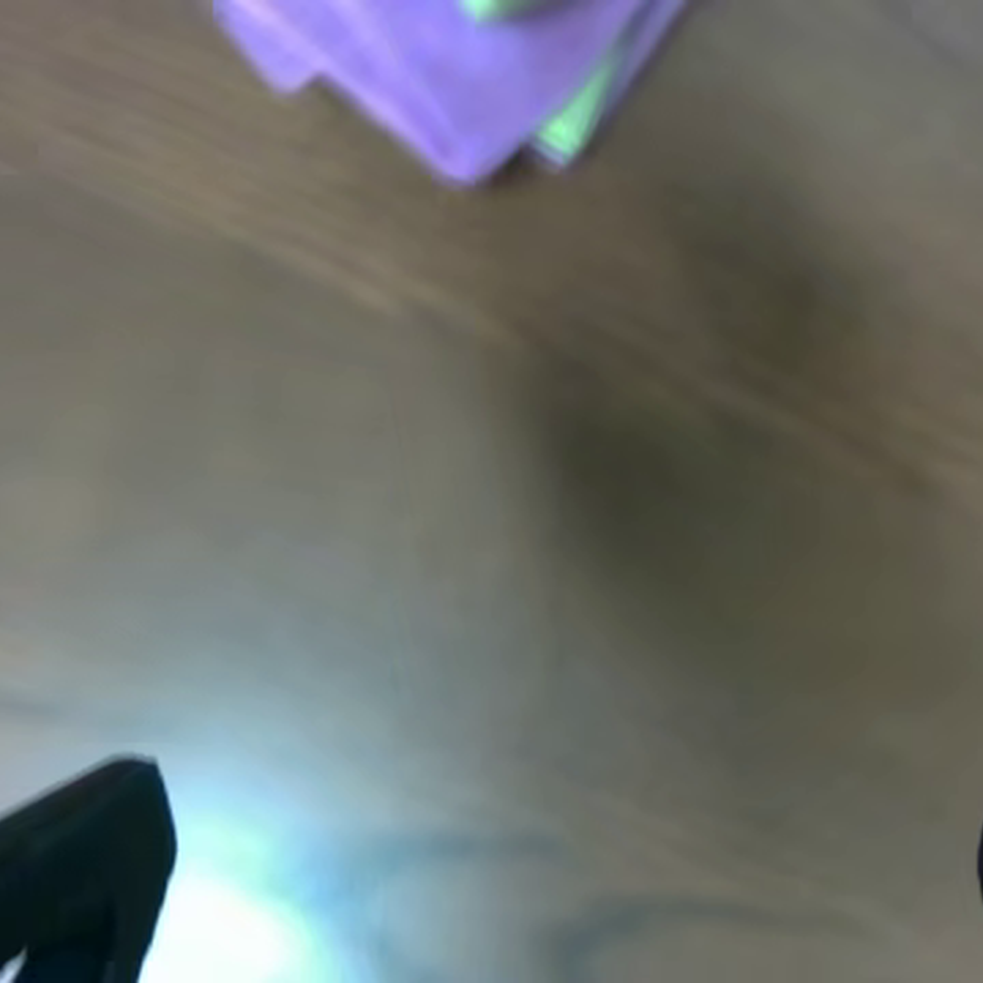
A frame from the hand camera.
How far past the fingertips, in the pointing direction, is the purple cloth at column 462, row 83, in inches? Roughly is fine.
11 in
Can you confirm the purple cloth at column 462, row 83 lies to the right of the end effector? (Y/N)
N
